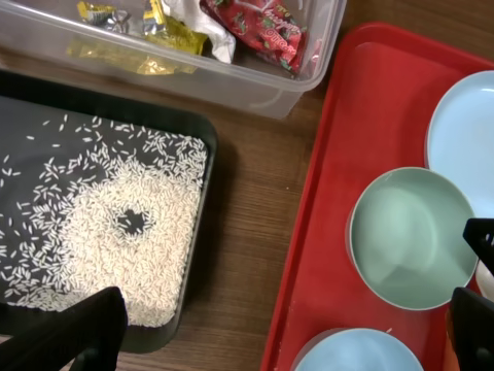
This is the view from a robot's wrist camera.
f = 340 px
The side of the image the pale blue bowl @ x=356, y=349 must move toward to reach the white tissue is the left.
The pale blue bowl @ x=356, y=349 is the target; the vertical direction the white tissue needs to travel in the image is down.
